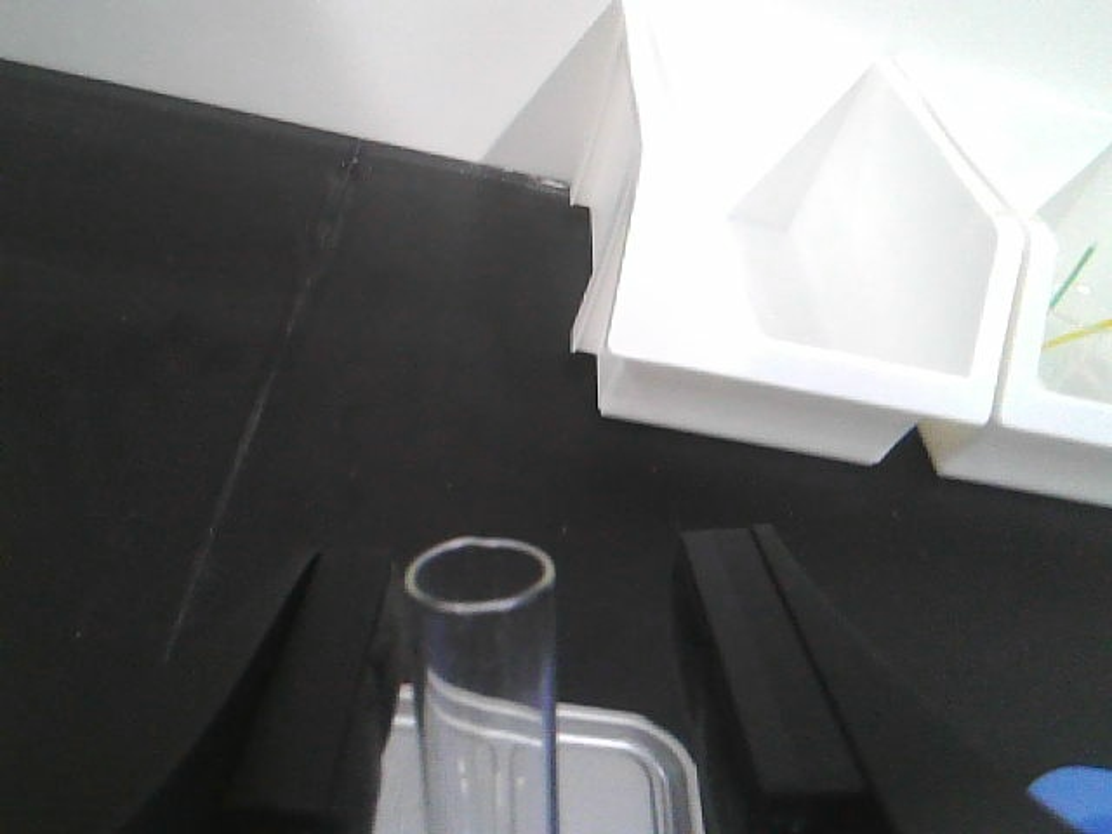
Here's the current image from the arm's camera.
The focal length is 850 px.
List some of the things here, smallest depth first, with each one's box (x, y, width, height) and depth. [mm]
- gray tray: [374, 686, 330, 148]; 247 mm
- white plastic bin: [921, 148, 191, 358]; 343 mm
- white plastic bin: [598, 63, 425, 399]; 414 mm

